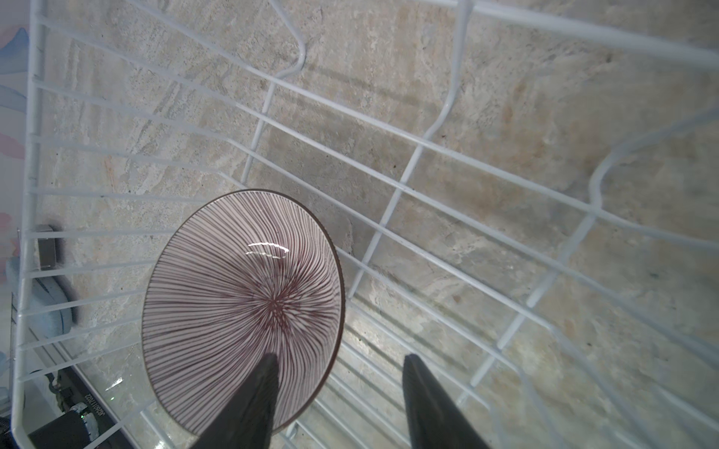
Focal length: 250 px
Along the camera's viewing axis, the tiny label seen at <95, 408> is 14.5 inches out.
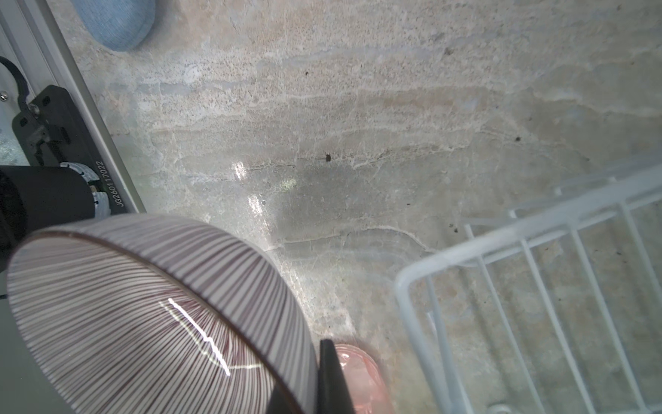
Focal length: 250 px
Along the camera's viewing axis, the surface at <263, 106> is 7.7 inches out.
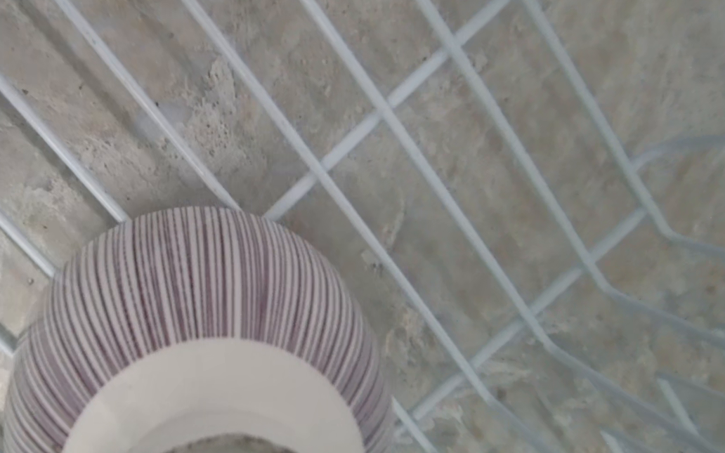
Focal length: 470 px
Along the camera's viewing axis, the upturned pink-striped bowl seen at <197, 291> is 3.9 inches out.
